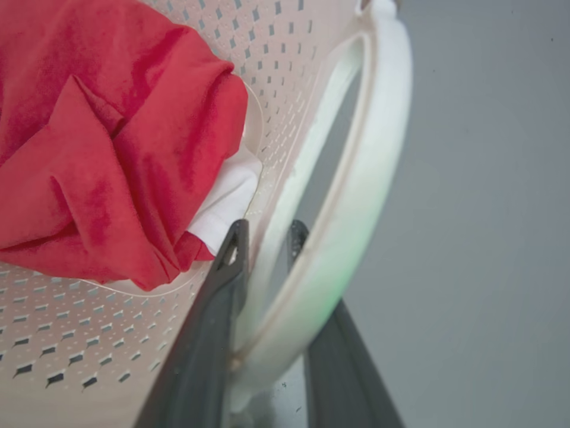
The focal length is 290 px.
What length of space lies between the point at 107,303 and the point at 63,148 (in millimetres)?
96

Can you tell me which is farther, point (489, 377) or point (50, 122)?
point (489, 377)

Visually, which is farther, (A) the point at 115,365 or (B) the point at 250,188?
(B) the point at 250,188

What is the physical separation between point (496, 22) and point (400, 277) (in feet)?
1.50

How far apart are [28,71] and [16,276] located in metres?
0.13

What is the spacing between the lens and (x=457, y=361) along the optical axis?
350 mm

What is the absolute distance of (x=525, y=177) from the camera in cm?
45.9

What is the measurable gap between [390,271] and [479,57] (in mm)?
392

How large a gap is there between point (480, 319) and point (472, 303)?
2.2cm

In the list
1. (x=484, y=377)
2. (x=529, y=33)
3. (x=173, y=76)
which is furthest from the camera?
(x=529, y=33)

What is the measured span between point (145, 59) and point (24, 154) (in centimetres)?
10.4

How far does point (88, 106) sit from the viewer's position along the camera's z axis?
0.575 ft

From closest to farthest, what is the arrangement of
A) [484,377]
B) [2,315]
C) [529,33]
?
[2,315] < [484,377] < [529,33]

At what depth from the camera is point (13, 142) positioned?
0.17 m

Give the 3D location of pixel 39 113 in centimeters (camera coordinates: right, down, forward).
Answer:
(-16.2, -6.7, 17.6)

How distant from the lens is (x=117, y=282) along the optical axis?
0.18 m

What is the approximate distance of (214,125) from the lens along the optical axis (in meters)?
0.21

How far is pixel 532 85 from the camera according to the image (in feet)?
1.57

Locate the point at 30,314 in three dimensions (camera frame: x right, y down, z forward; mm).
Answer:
(-135, 54, 142)

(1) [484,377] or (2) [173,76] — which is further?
(1) [484,377]

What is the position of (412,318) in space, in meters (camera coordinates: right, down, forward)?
(0.142, 0.117, 0.337)

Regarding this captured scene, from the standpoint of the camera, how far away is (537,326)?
379 mm

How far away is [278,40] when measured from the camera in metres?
0.19
